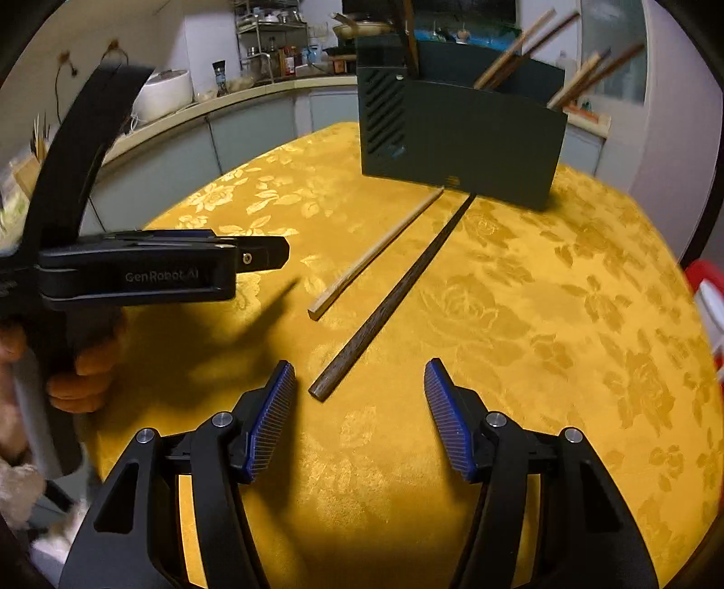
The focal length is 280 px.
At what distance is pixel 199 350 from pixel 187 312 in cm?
3.7

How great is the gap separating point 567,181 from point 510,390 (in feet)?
1.29

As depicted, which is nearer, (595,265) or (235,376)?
(235,376)

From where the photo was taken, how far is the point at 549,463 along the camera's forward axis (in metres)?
0.06

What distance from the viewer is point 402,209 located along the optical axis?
0.774ft

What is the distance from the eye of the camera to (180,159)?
1.984 ft

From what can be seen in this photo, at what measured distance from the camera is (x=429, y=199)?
24.4 cm

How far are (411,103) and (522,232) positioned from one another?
0.16m

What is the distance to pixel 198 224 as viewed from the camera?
0.793 feet

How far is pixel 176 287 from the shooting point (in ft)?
0.26

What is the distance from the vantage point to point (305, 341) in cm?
14.2

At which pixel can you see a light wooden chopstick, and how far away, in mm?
(376,254), 190 mm

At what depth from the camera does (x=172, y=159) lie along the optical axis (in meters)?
0.58

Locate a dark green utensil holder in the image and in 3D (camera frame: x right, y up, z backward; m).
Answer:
(466, 136), at (0.102, 0.152, -0.217)

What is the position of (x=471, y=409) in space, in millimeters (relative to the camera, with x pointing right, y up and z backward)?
(37, -37, -83)

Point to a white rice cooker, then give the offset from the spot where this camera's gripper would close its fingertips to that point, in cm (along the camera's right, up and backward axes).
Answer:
(165, 95), offset (-71.8, 78.4, -50.3)

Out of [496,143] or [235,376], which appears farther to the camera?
[496,143]

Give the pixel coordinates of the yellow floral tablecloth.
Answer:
[521, 317]

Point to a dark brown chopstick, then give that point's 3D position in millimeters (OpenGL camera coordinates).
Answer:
[394, 299], at (20, -1, -159)

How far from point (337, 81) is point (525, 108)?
931mm

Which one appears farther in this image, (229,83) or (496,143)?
(229,83)

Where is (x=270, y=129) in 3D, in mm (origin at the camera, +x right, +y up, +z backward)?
(-339, 646, -892)
